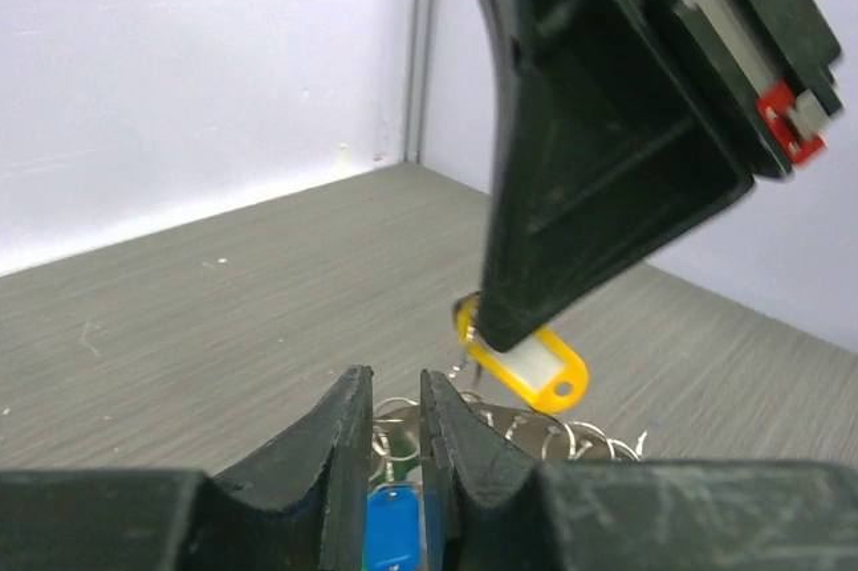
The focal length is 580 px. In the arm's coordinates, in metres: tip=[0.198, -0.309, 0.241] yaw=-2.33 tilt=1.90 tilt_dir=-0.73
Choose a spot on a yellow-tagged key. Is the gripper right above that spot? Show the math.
Yellow-tagged key: at (543, 370)
Going straight down, the gripper lands: below the picture
Error right in the picture ≈ 0.046 m
Error up in the picture ≈ 0.024 m
Picture right, in the arm's axes = (cos(yaw), sin(yaw)) = (cos(-2.33), sin(-2.33)) = (-0.688, -0.725)
Picture up, in the arm's axes = (-sin(yaw), cos(yaw)) = (0.725, -0.688)
Move = error right × picture right + error up × picture up = 0.046 × (-0.688, -0.725) + 0.024 × (0.725, -0.688) = (-0.014, -0.050) m
Target = tip + move = (0.198, -0.309) + (-0.014, -0.050) = (0.184, -0.359) m
Length of the move = √((-0.014)² + (-0.050)²) = 0.052 m
Lined up (within 0.02 m)? 0.052 ≥ 0.02, so no
